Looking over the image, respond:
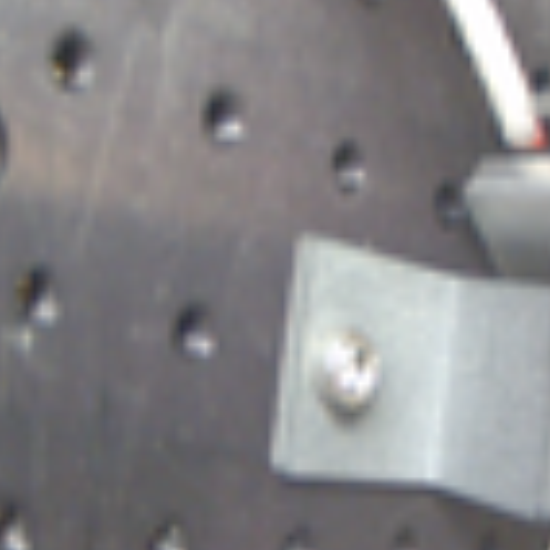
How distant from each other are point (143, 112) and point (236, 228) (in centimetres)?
2.0

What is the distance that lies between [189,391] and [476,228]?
0.209 feet

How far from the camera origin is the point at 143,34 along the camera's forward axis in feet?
0.37

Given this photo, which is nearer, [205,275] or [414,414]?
[205,275]

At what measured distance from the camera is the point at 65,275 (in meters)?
0.11

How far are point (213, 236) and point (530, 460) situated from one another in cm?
5.8

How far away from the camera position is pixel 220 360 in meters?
0.12

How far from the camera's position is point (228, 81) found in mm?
121

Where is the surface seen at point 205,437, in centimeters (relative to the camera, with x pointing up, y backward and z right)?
(-1.8, -12.2, -1.1)

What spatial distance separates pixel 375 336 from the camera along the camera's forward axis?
13.6 centimetres

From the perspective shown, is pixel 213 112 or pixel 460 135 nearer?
pixel 213 112

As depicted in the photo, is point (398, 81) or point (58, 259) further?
point (398, 81)

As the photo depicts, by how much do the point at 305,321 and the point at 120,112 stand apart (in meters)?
0.04

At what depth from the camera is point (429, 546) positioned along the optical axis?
0.491 ft

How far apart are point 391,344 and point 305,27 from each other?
4.3 cm

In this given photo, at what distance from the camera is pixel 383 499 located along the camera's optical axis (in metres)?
0.14

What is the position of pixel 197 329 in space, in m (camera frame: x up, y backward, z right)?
(-0.006, -0.124, -0.012)

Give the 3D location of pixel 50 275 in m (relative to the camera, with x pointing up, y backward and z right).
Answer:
(0.000, -0.108, -0.030)

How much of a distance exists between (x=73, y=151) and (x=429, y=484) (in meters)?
0.08

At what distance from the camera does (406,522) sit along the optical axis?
14.6cm

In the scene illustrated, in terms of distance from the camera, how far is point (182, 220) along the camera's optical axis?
0.12 metres
